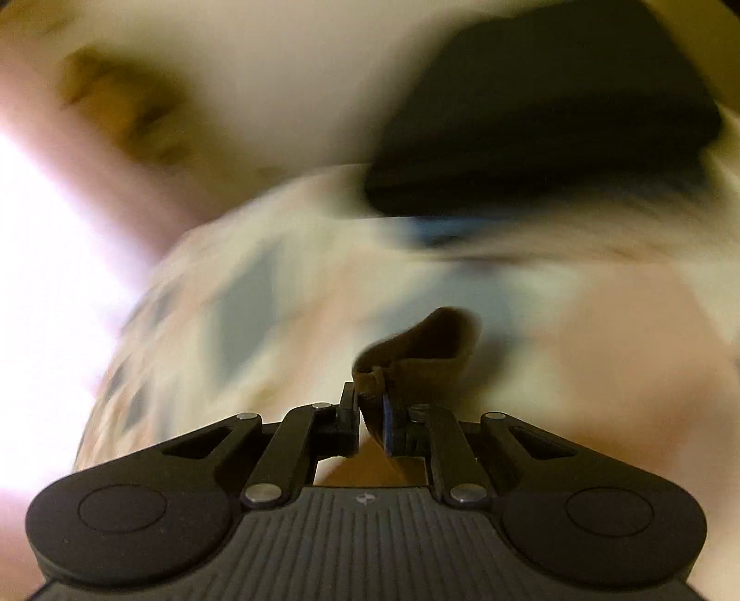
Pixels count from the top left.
1. distance from camera to the brown sleeve seen at (416, 352)?
It's roughly 0.157 meters from the lens.
2. the depth at the spot at (119, 316)?
That's 1.262 meters.
3. From the viewpoint of this shot, is the spot at (660, 270) under 0.07 meters away?
No
4. At what distance from the camera does the spot at (241, 437) appear?
It's about 0.078 meters away.
5. The spot at (519, 356) closer than the spot at (158, 527)?
No
6. Estimate the camera's range to the spot at (458, 434).
Approximately 0.082 meters.
7. Report the depth value at the spot at (408, 375).
I'd say 0.146 meters.
8. Distance of the brown sleeve seen at (416, 352) relative to the spot at (241, 437)?
Straight line: 0.096 meters.
